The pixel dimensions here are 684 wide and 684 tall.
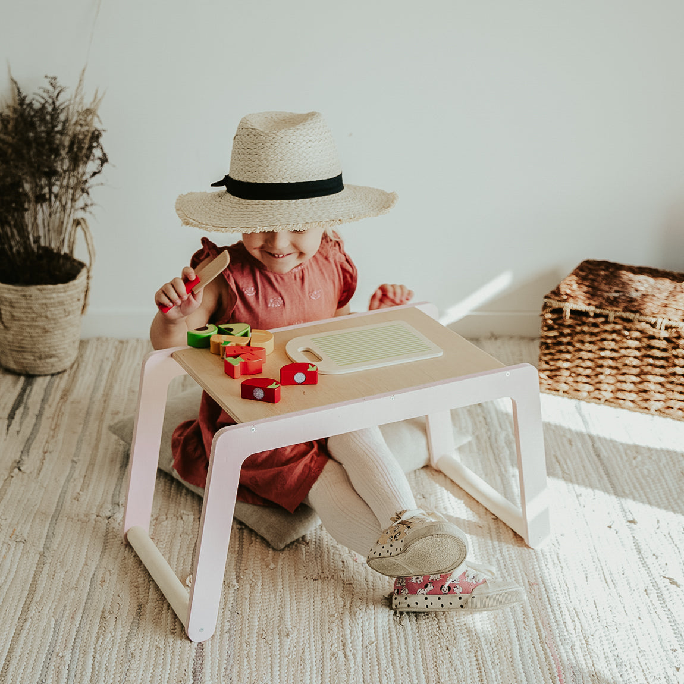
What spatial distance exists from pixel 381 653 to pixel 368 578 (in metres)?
0.16

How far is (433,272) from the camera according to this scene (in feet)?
6.75

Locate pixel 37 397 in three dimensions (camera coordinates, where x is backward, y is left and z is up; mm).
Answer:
(-1760, 708, -129)

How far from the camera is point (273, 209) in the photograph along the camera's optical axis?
1.13 metres

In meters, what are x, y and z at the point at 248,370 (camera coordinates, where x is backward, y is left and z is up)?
(-1.08, 0.13, -0.04)

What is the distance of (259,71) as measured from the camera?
181 centimetres

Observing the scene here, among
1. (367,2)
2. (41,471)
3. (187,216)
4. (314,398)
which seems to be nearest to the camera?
(314,398)

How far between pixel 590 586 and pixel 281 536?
50 centimetres

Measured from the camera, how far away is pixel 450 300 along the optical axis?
6.88 feet

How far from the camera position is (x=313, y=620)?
1127 millimetres

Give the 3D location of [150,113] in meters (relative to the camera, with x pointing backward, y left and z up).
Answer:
(-1.83, 0.46, 0.55)

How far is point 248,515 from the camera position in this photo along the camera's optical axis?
4.32 feet

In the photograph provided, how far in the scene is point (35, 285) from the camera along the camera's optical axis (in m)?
1.79

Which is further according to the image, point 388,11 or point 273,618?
point 388,11

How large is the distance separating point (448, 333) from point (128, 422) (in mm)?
725

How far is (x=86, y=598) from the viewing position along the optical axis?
3.80 feet

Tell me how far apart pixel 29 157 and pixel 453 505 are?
1177mm

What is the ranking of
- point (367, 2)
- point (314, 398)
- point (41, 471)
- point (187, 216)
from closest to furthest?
point (314, 398) < point (187, 216) < point (41, 471) < point (367, 2)

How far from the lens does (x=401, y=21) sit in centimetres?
179

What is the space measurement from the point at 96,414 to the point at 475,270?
1044 mm

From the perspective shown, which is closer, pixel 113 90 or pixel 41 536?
pixel 41 536

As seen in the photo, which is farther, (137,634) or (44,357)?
(44,357)

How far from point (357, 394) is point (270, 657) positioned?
15.4 inches
